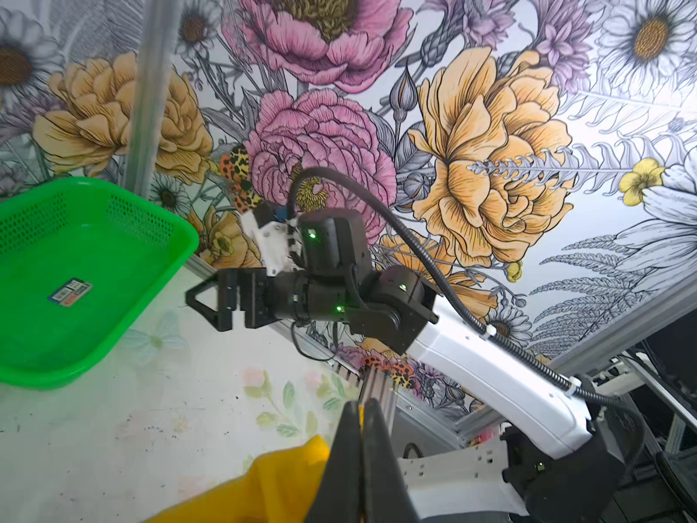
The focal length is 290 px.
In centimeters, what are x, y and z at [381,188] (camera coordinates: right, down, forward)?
(6.6, -13.6, 57.5)

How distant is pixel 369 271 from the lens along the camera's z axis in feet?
1.137

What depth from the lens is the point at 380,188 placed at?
575 mm

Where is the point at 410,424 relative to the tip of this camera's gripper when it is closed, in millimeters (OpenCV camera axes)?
(151, 327, 635)

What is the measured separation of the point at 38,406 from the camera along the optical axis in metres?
0.440

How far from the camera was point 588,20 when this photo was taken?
38.2 centimetres

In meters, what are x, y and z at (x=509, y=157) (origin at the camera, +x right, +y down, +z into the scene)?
(0.276, -0.167, 0.485)

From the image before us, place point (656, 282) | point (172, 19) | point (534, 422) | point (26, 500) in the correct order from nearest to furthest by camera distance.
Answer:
point (534, 422) < point (26, 500) < point (656, 282) < point (172, 19)

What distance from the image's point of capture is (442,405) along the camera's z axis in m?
0.783

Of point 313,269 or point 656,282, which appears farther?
point 656,282

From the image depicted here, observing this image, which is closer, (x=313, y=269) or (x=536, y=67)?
(x=313, y=269)

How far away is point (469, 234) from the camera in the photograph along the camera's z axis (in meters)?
0.564

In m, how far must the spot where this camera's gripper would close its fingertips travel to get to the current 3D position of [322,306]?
0.248

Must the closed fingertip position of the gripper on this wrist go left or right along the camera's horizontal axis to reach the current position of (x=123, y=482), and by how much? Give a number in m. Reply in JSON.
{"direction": "left", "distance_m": 0.314}

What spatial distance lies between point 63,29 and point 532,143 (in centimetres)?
74.7

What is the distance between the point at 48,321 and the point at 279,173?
45.2 centimetres

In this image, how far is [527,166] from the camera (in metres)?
0.482

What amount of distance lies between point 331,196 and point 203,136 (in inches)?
11.95

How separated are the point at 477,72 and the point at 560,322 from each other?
0.483 m

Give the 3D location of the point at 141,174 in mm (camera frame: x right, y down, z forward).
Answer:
(-490, -194, 716)

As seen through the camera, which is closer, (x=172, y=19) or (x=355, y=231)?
(x=355, y=231)

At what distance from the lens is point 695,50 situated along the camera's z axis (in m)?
0.364

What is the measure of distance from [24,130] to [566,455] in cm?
85.3

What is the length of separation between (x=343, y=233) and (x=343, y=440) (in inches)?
9.53

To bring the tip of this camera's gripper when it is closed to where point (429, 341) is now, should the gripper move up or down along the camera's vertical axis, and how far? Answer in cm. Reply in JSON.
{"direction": "down", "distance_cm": 2.9}

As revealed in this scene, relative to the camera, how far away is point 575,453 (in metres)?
0.287

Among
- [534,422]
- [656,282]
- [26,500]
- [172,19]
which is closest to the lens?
[534,422]
